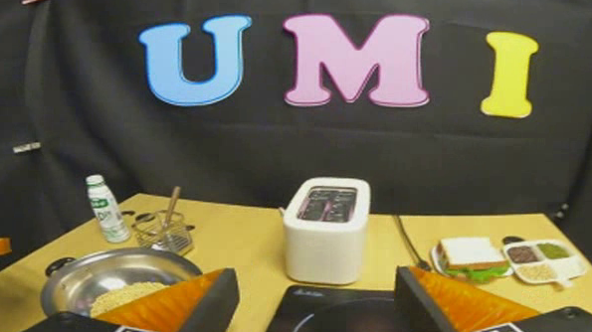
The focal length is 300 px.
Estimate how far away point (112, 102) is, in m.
0.76
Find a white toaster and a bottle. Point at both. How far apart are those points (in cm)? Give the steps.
White toaster: pixel (325, 214), depth ≈ 47.2 cm
Bottle: pixel (103, 204), depth ≈ 50.8 cm
Difference in the image plane ≈ 46.0 cm
Depth difference = 50.8 − 47.2 = 3.6 cm
Distance = √(difference in the image plane² + depth difference²) = √(46.0² + 3.6²) = 46.1 cm
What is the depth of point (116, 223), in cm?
53.9
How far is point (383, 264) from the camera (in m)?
0.52
